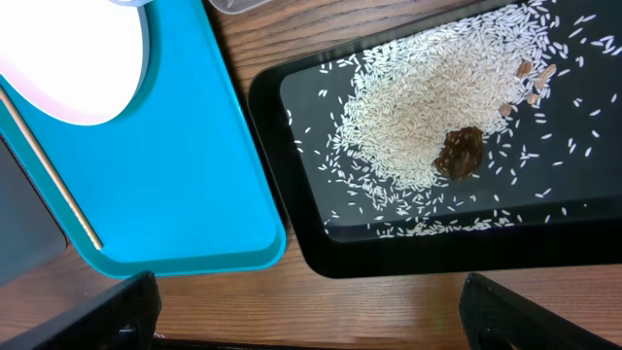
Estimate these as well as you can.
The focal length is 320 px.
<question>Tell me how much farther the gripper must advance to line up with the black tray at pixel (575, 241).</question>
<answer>12.3 centimeters.</answer>
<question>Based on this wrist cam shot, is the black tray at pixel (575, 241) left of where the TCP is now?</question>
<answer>No.</answer>
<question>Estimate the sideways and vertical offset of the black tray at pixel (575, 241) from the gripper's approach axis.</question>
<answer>20.2 centimeters right and 7.4 centimeters down.</answer>
